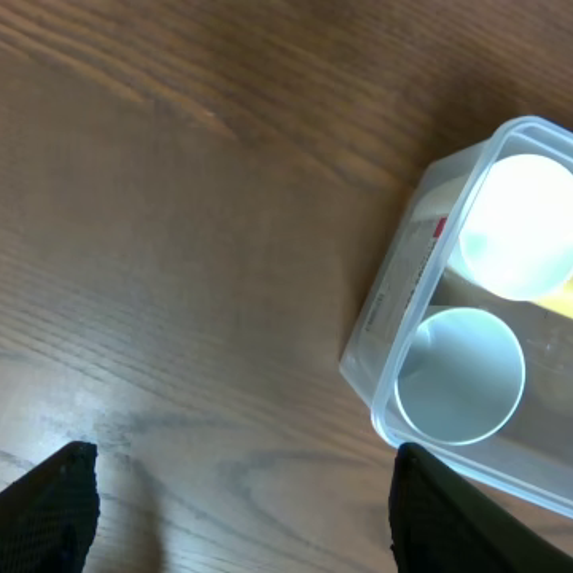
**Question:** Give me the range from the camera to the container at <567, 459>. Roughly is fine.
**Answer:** 396 millimetres

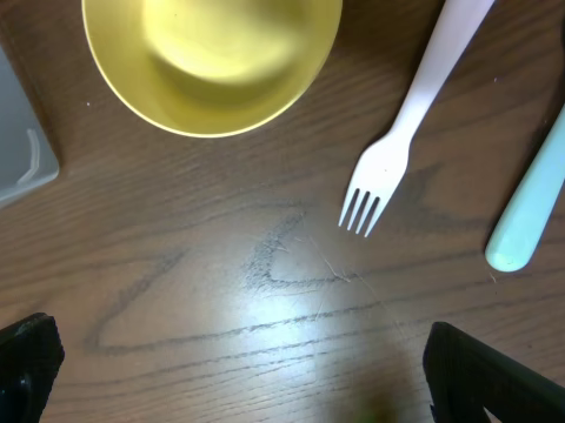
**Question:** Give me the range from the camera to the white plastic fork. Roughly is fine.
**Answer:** 212 millimetres

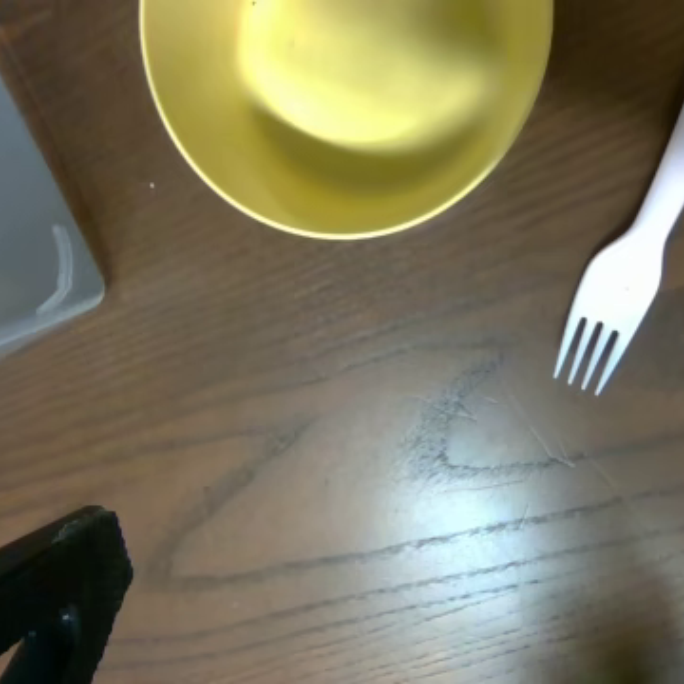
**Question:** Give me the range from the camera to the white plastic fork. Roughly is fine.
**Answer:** 216 millimetres

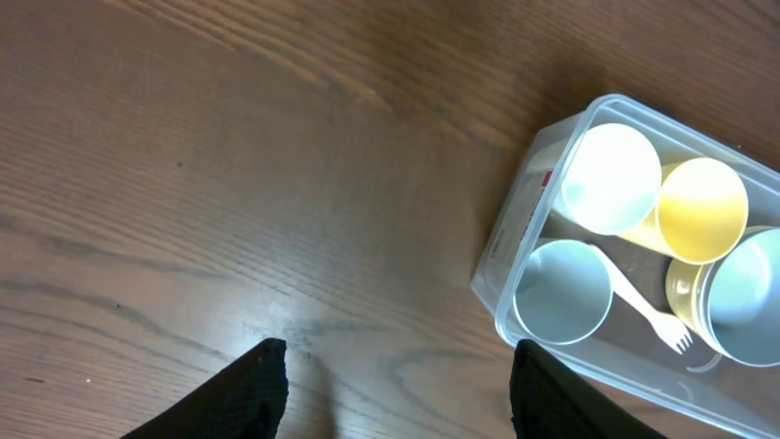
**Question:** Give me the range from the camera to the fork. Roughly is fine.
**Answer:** 384 millimetres

